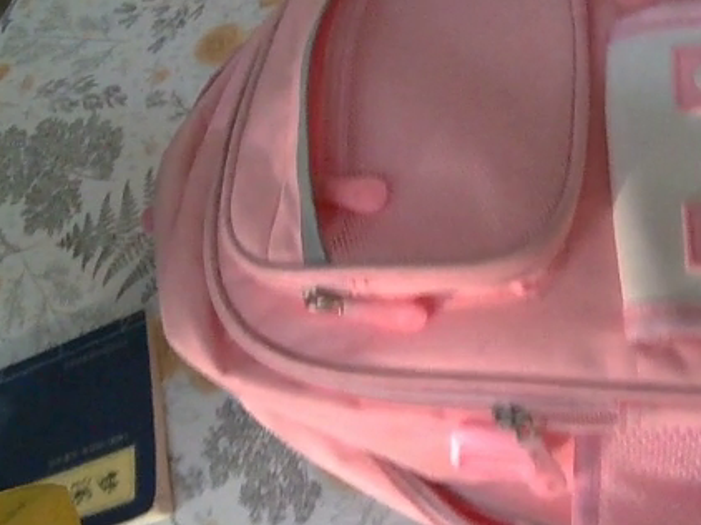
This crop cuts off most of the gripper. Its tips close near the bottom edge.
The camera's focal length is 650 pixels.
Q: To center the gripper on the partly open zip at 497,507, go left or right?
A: right
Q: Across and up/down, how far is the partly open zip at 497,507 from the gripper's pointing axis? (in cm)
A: 4.3 cm right, 13.2 cm down
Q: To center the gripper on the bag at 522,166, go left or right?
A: right
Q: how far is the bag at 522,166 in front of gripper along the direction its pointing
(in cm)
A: 14.7 cm
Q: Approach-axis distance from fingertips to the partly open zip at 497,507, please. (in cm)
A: 13.0 cm
